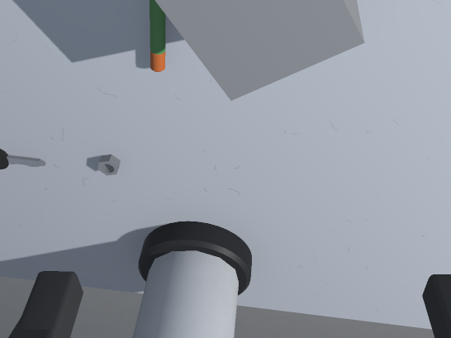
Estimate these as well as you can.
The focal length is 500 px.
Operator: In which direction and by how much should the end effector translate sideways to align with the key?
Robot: 0.169 metres left.
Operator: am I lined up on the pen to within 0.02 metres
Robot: No.
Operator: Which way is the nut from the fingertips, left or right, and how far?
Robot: 0.097 metres left.
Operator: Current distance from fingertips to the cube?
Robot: 0.112 metres.
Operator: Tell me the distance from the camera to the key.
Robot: 0.346 metres.
